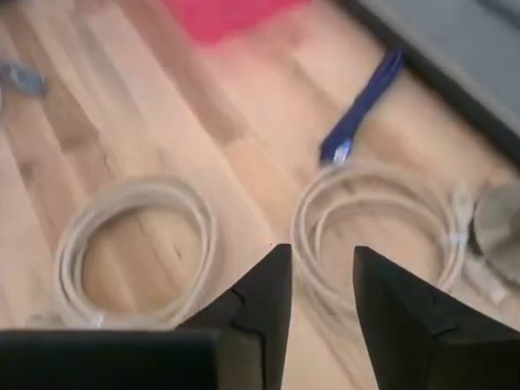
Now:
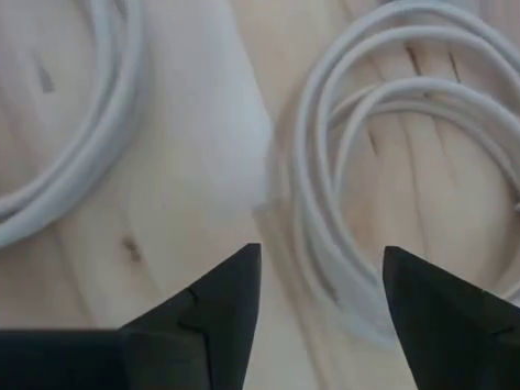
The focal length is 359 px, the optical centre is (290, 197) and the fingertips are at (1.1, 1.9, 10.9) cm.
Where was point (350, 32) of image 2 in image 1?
[309, 185]
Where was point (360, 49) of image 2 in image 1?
[316, 191]
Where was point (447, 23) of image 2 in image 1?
[359, 167]
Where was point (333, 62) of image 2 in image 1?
[303, 201]
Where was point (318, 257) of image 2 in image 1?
[321, 297]
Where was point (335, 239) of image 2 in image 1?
[325, 286]
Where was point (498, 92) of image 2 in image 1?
[401, 192]
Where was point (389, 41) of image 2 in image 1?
[332, 183]
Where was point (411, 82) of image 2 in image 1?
[349, 199]
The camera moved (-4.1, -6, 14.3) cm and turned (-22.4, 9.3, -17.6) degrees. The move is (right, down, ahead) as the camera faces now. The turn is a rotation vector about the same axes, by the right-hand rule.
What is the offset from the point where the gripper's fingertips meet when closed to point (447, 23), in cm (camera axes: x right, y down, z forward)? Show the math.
Match in image 1: (359, 167)
Lens distortion: small
Corrected for the turn = (359, 167) rotated by (22.4, -9.3, 17.6) degrees = (333, 34)
Shift in x = 333 - 447 = -114 px
Pixels from centre = 333 - 290 = 43 px
Depth = (focal length × move right - pixels from centre × move ahead) / shift = (359 × (-4.1) - 43 × 14.3) / (-114) = (-1471.9 - 614.9) / (-114) = -2086.8 / (-114) = 18.3 cm
Right of the camera ≈ 8.1 cm
Down from the camera ≈ -8.9 cm
From the fingertips = (right, down, depth) - fingertips = (8.1, -8.9, 18.3) - (1.1, 1.9, 10.9) = (7.0, -10.8, 7.4) cm
If I closed now, would that point be between the fingertips? no
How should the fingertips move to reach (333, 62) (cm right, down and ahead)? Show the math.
Match in image 1: (303, 201)
Lens distortion: small
Corrected for the turn = (303, 201) rotated by (22.4, -9.3, 17.6) degrees = (264, 50)
Shift in x = 264 - 333 = -69 px
Pixels from centre = 264 - 290 = -26 px
Depth = (focal length × move right - pixels from centre × move ahead) / shift = (359 × (-4.1) - (-26) × 14.3) / (-69) = (-1471.9 - (-371.8)) / (-69) = -1100.1 / (-69) = 15.9 cm
Right of the camera = (x - centre x) × depth / focal length = (333 - 290) × 15.9 / 359 = 1.9 cm
Down from the camera = (y - centre y) × depth / focal length = (62 - 197) × 15.9 / 359 = -6.0 cm
From the fingertips = (right, down, depth) - fingertips = (1.9, -6.0, 15.9) - (1.1, 1.9, 10.9) = (0.8, -7.9, 5.0) cm
If I closed now, would that point be between the fingertips? no
